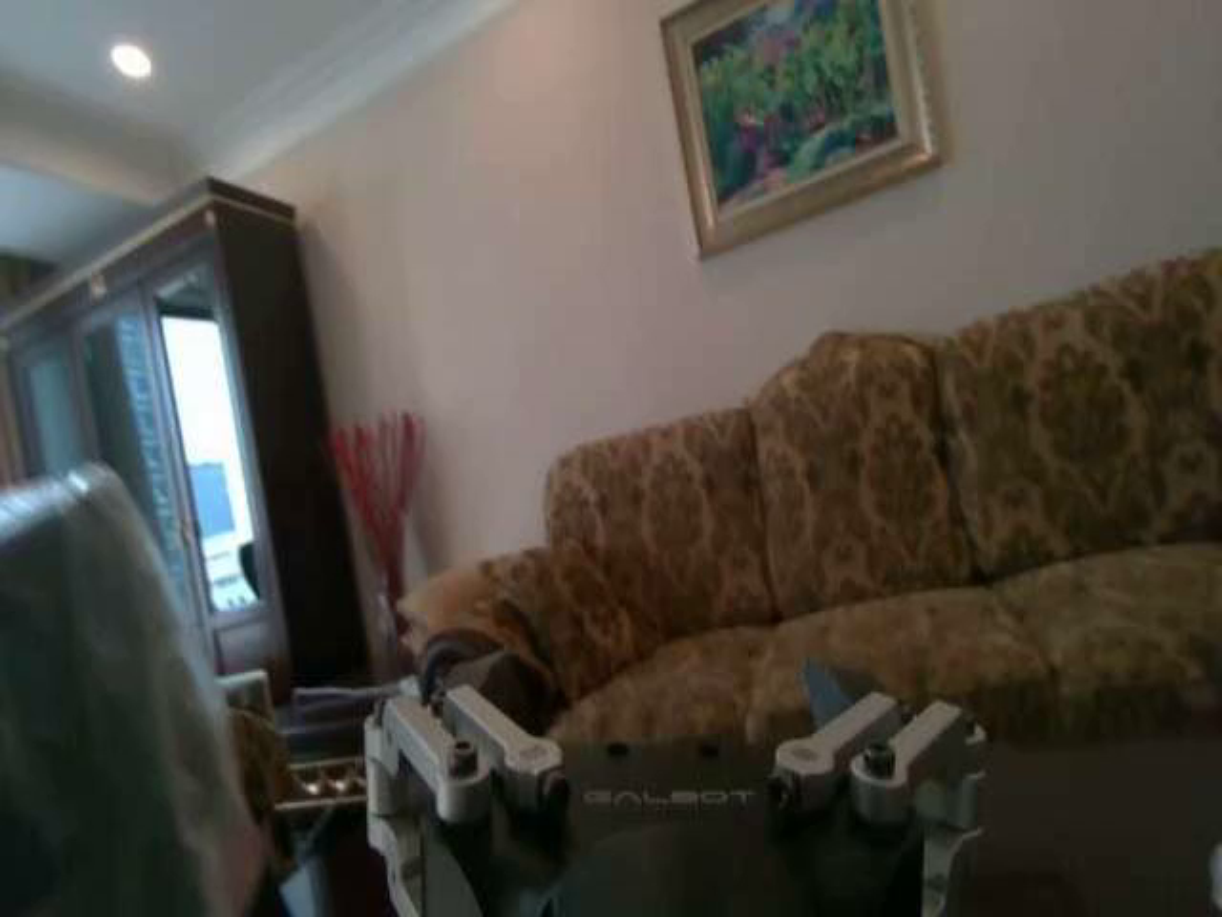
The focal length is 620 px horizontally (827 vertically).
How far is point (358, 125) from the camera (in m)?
2.735
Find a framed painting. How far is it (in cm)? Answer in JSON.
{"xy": [804, 106], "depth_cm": 204.7}
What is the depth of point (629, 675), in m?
1.613
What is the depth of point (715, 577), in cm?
186.2
